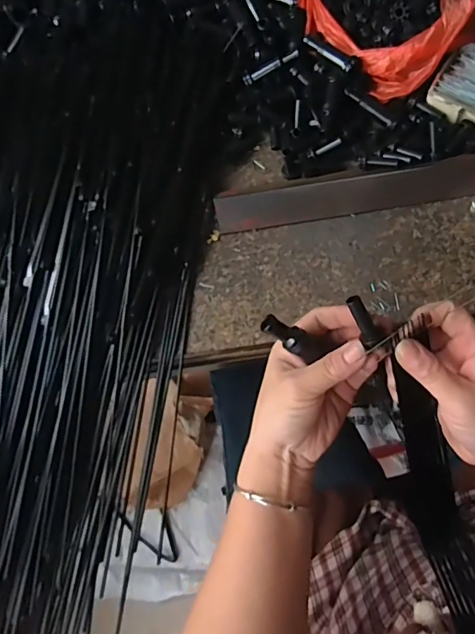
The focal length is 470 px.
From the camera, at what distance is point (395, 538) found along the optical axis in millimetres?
480

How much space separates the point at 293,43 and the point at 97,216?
0.267 metres

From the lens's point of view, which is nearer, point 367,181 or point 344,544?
point 367,181

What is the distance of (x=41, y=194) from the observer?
0.459 metres

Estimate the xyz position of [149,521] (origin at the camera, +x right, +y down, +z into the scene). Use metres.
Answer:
(-0.171, 0.421, 1.142)

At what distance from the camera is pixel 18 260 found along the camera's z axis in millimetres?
450

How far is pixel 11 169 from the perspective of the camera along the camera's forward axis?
1.536ft

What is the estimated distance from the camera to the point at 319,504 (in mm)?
513

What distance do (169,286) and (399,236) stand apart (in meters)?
0.218

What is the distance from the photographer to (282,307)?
1.408 feet

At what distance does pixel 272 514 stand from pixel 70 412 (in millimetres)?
187

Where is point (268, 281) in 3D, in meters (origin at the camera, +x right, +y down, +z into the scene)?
(0.031, -0.036, 0.439)

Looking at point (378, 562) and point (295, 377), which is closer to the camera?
point (295, 377)

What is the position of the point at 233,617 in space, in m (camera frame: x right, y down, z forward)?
(0.003, 0.182, 0.334)

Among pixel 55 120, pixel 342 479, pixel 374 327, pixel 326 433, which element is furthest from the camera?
pixel 342 479

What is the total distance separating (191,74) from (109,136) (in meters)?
0.107

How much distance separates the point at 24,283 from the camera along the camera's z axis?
1.462 ft

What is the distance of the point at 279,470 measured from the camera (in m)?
0.347

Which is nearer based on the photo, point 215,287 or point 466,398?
point 466,398

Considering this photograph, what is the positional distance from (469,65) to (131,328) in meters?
0.417

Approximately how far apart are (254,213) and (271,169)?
6.1cm

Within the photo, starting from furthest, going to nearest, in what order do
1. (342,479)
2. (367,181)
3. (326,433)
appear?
(342,479)
(367,181)
(326,433)

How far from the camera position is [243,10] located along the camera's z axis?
47.8cm
